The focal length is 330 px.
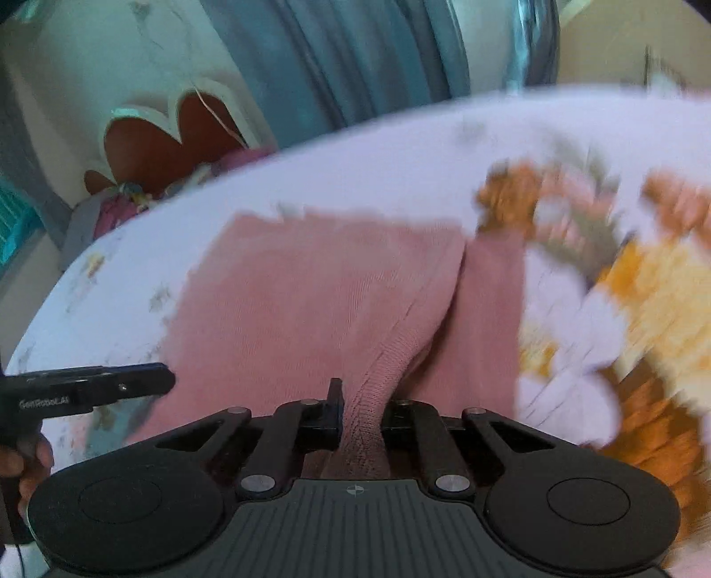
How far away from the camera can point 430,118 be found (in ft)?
1.262

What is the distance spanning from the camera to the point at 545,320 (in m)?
0.181

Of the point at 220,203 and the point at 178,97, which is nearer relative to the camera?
the point at 220,203

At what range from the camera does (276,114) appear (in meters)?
1.179

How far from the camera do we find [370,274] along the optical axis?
0.671 ft

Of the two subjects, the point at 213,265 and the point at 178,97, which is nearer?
the point at 213,265

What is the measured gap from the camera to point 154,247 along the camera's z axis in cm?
46.8

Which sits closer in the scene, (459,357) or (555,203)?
(459,357)

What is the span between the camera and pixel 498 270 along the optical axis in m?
0.205

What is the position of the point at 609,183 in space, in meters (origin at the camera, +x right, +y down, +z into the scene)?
(0.231, -0.113, 0.220)

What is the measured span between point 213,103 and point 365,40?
736 millimetres

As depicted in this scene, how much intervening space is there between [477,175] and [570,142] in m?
0.126

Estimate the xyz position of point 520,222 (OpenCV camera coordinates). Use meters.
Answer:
(0.132, -0.068, 0.236)

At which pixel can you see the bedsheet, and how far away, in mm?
(600, 289), 175 mm

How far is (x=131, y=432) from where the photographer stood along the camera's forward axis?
0.225 metres

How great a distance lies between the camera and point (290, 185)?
15.92 inches

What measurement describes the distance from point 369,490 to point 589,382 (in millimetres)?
158

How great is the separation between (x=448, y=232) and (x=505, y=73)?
1.182 metres
